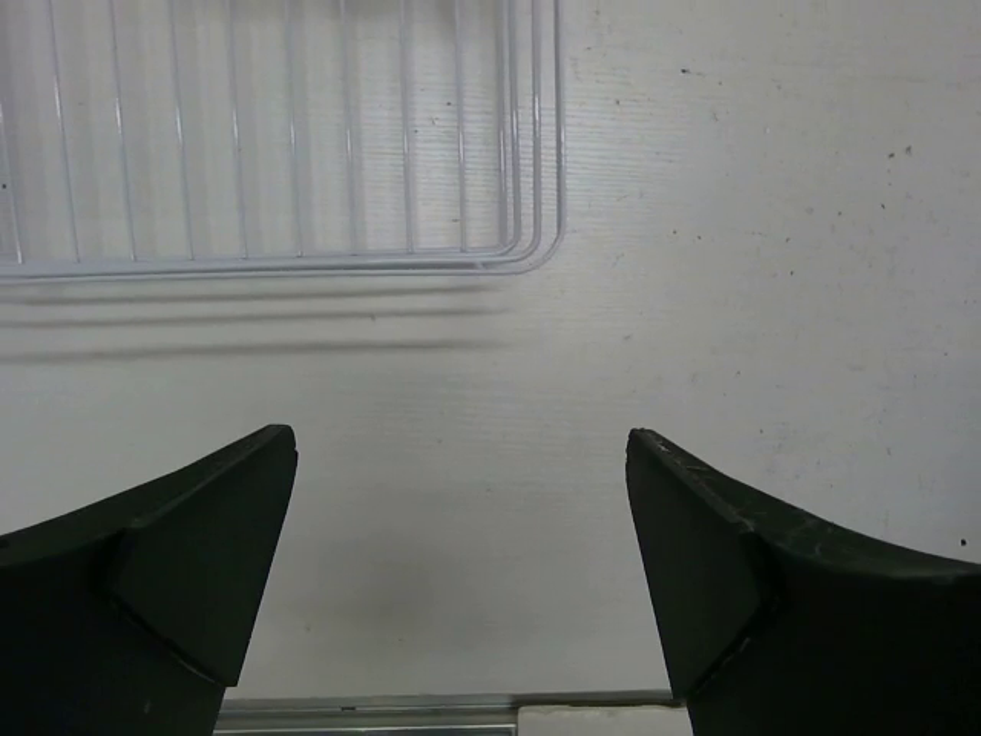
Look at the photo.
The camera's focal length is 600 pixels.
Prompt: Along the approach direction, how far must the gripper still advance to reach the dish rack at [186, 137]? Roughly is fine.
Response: 0.24 meters.

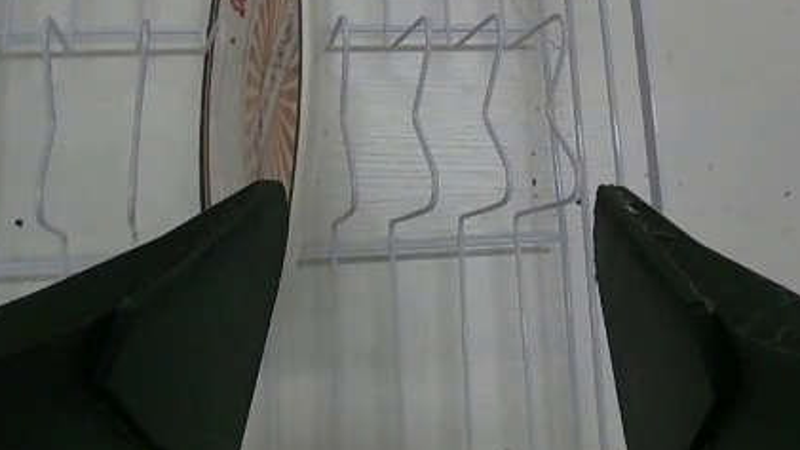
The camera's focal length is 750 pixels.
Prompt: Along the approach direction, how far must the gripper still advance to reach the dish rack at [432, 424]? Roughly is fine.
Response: 0.03 meters.

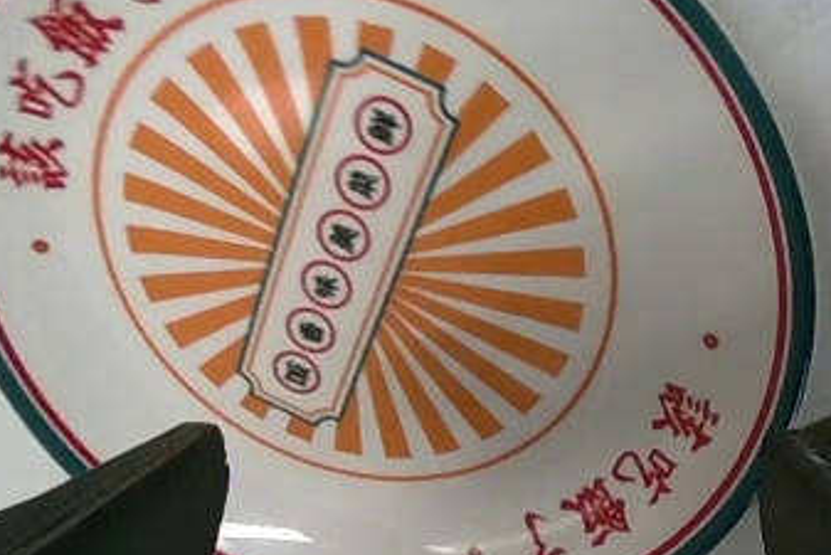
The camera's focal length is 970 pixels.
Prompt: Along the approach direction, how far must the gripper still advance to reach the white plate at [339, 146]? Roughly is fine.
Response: 0.07 meters.

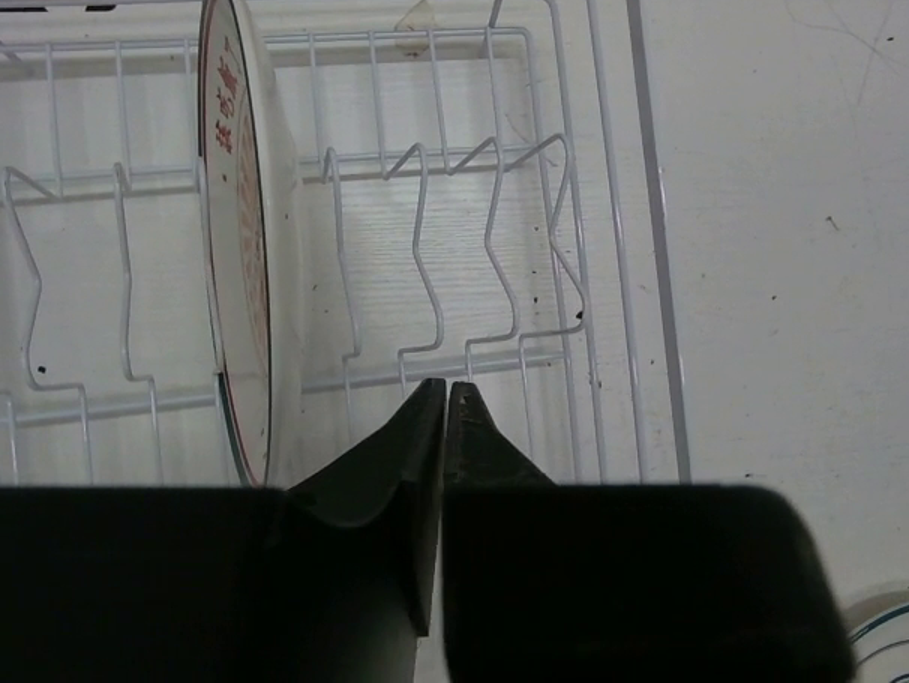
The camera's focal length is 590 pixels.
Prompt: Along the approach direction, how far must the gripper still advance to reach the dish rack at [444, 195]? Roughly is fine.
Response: 0.18 meters.

